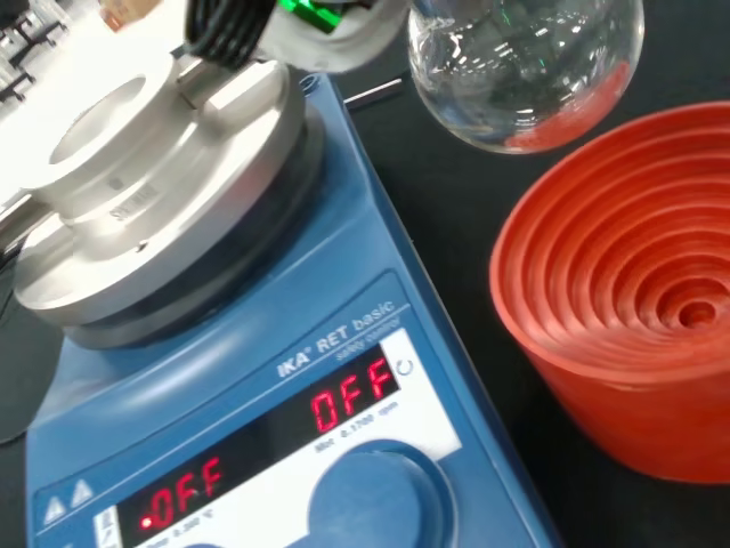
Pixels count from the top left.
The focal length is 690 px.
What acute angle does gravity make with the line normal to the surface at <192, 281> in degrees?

87 degrees

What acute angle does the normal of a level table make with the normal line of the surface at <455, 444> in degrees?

21 degrees

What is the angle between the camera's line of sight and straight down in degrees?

54 degrees

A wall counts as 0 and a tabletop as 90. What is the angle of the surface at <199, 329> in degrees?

86 degrees

